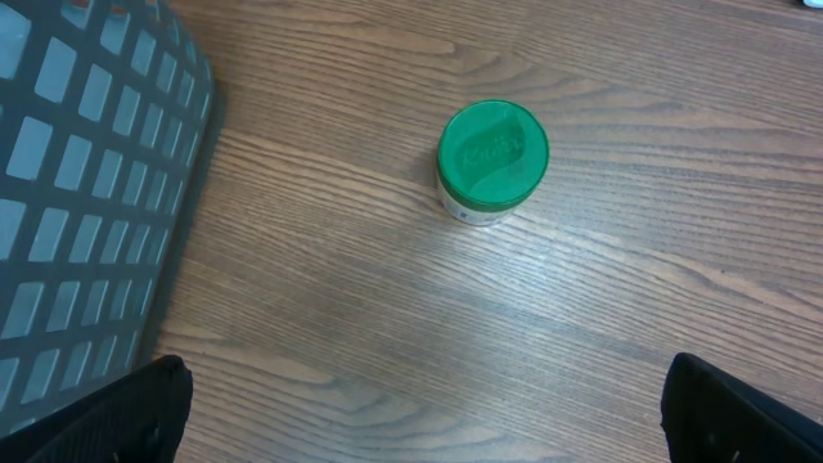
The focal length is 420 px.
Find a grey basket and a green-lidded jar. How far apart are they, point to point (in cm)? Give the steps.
Grey basket: at (107, 85), depth ≈ 20.9 cm
Green-lidded jar: at (493, 154), depth ≈ 24.4 cm
Gap across the image ≈ 20.3 cm
Depth gap = 24.4 - 20.9 = 3.5 cm
Distance = √(gap across the image² + depth gap²) = √(20.3² + 3.5²) = 20.6 cm
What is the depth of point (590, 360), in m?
0.307
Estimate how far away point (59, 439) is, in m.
0.061
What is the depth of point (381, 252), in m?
0.328
